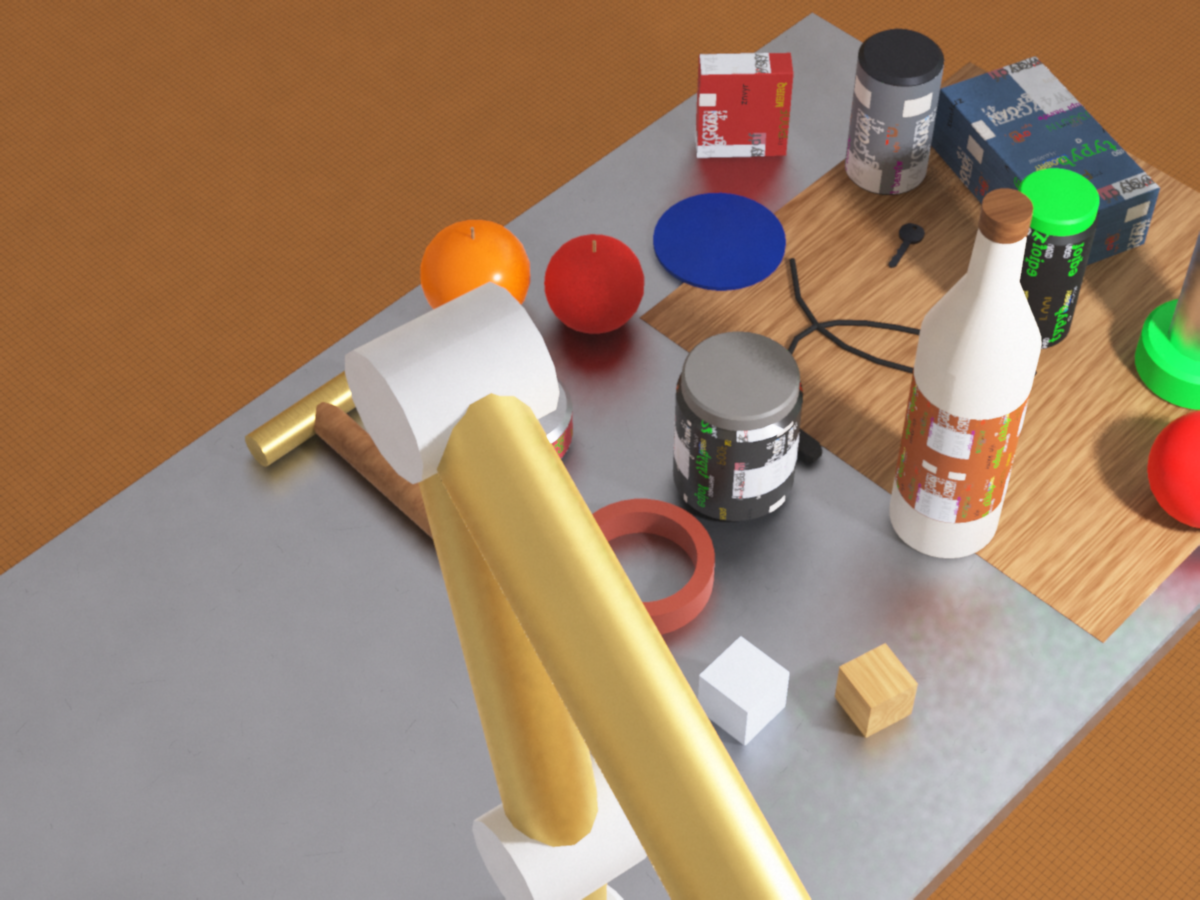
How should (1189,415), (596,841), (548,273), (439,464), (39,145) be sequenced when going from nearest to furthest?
(439,464) → (596,841) → (1189,415) → (548,273) → (39,145)

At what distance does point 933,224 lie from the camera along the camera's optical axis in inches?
64.28

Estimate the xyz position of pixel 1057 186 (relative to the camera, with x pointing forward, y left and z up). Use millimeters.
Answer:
(1464, -325, 187)

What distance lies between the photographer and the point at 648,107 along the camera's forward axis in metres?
2.994

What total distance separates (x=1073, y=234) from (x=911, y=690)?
36.0 cm

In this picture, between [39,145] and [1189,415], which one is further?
[39,145]

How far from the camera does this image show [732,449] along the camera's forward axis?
138.1 cm

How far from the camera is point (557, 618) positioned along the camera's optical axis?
0.865m

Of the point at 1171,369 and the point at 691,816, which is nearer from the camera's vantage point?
the point at 691,816

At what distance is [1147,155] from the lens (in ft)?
9.604

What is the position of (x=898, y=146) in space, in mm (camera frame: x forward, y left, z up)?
(1608, -233, 237)

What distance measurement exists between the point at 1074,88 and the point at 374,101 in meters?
1.024

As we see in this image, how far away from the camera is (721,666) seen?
1.325 m

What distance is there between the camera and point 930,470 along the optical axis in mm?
1364

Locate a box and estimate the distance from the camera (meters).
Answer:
(1039,134), 1.608 meters

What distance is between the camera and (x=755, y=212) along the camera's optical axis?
64.41 inches

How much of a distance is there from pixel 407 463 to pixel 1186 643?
5.566 feet

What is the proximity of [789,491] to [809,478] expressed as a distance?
2.6cm

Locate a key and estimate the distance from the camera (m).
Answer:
[908,238], 1.619 m
